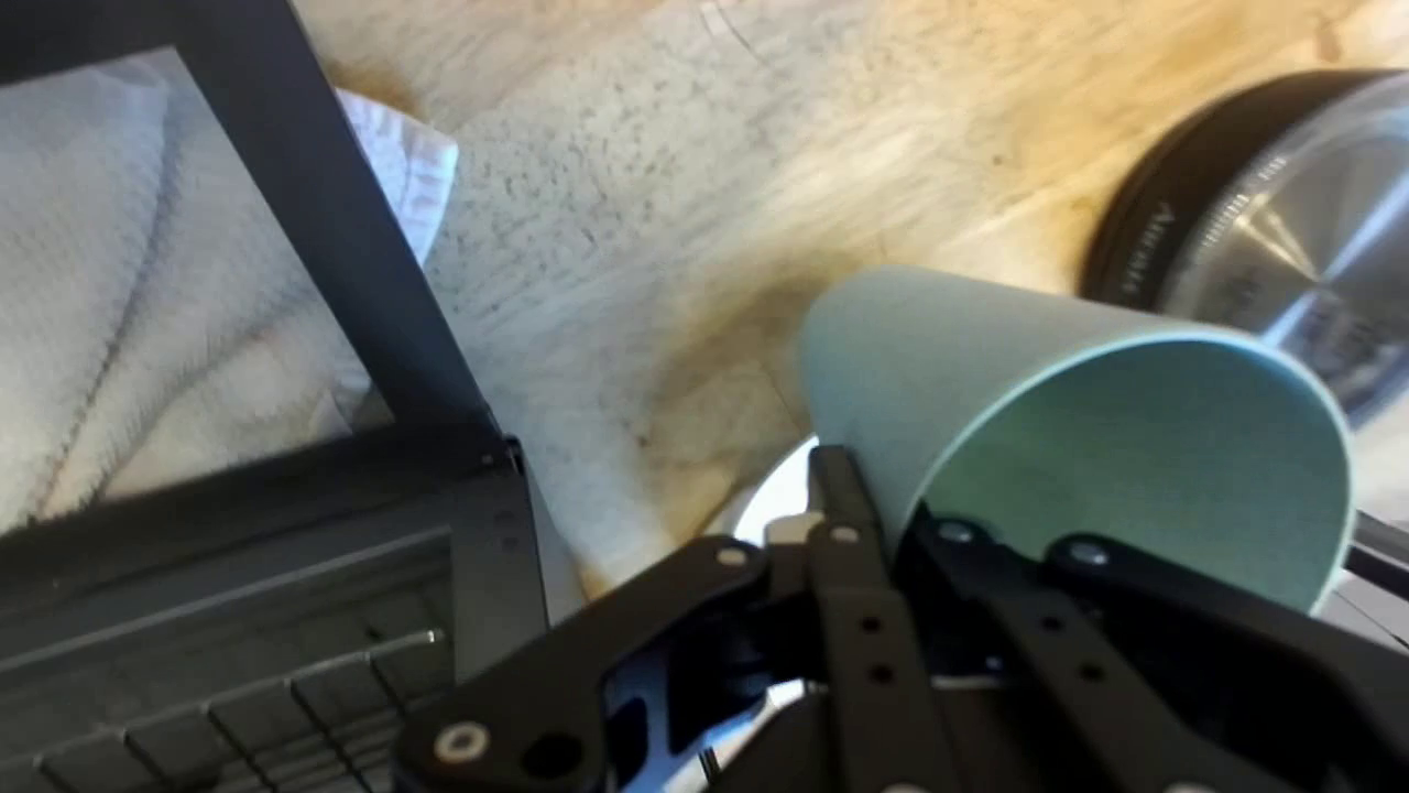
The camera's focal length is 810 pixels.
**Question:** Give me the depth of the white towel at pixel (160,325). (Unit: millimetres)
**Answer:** Approximately 253 millimetres.

